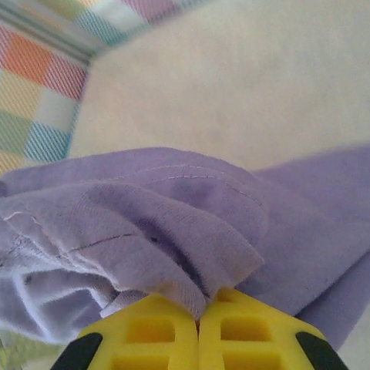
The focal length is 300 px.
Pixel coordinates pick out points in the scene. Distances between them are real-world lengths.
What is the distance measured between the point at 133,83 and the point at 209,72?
0.643 feet

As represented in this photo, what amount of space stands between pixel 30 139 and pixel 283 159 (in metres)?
0.620

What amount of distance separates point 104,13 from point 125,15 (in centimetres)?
4.5

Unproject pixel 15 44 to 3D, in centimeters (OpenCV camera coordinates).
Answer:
(-37.5, -31.2, 67.6)

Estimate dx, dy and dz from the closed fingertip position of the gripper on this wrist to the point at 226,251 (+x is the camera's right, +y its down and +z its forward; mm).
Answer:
(8, -17, -7)

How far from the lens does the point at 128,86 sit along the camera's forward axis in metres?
0.567

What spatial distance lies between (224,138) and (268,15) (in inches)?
6.06

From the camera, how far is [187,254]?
0.265ft

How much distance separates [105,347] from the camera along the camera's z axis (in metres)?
0.059

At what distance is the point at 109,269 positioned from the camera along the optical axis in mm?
78

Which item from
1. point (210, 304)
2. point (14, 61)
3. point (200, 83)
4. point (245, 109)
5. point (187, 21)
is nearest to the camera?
point (210, 304)

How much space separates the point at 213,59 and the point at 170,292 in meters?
0.389

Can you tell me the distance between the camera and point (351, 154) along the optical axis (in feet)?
0.795

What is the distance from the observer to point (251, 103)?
1.123 ft

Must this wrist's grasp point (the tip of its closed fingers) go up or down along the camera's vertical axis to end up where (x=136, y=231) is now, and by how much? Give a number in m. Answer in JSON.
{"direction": "up", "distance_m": 0.023}

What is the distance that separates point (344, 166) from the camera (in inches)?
9.49

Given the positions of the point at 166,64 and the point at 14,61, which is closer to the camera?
the point at 166,64

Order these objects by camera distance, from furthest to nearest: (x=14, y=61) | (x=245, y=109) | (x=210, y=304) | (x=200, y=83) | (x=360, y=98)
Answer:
(x=14, y=61) → (x=200, y=83) → (x=245, y=109) → (x=360, y=98) → (x=210, y=304)

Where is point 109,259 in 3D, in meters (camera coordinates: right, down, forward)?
(-0.020, 0.019, 0.078)

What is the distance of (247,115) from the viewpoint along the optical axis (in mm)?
343

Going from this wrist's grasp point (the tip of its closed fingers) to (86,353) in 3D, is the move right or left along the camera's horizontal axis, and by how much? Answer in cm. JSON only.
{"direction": "left", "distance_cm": 2.3}

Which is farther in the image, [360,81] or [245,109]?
[245,109]

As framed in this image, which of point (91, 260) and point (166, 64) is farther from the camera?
point (166, 64)

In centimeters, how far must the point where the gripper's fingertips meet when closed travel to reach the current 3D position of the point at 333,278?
14.3

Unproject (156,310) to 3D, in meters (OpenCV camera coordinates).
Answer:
(-0.007, 0.030, 0.073)

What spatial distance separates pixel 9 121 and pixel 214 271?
2.407 feet

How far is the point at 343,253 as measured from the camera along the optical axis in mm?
205
